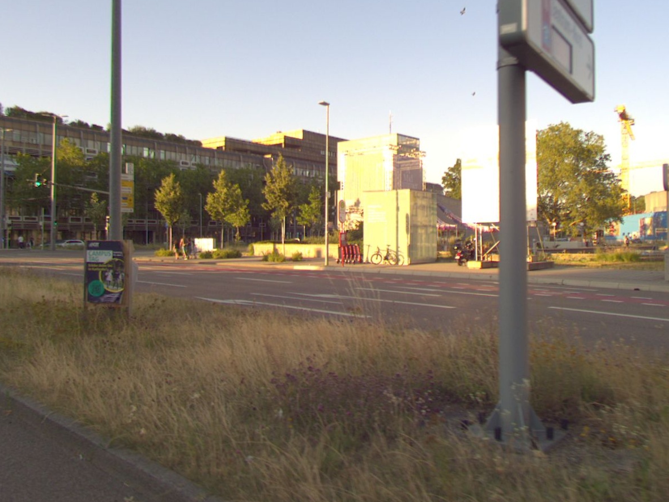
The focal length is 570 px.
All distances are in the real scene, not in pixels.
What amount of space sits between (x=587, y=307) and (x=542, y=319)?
3.14 m

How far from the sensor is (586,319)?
10.4 metres

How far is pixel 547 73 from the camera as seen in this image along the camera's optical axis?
12.5 ft

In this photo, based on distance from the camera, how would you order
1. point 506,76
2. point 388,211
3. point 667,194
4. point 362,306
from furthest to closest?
point 388,211 → point 667,194 → point 362,306 → point 506,76

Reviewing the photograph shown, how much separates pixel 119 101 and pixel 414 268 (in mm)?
23883

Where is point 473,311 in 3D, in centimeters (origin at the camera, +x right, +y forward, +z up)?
(277, 1126, -116)

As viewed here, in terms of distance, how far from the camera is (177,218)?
155 ft

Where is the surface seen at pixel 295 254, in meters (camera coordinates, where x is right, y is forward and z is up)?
(-2.89, 42.43, -0.21)

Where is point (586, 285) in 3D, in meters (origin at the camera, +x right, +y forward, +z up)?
(8.91, 19.81, -1.19)

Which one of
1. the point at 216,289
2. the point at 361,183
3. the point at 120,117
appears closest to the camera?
the point at 120,117

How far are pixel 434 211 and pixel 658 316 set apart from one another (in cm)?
2257

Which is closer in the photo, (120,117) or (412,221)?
(120,117)

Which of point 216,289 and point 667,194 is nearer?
point 216,289

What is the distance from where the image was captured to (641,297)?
635 inches

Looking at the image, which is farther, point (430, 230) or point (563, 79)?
point (430, 230)

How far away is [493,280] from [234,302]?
13418 millimetres

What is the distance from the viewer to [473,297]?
49.6 feet

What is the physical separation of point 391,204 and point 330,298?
19109 mm

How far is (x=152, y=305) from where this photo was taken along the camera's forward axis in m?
9.92

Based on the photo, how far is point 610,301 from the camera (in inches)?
563

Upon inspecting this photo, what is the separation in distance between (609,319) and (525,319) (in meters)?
1.62

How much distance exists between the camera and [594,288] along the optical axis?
19.6 m

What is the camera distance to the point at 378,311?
11.0m
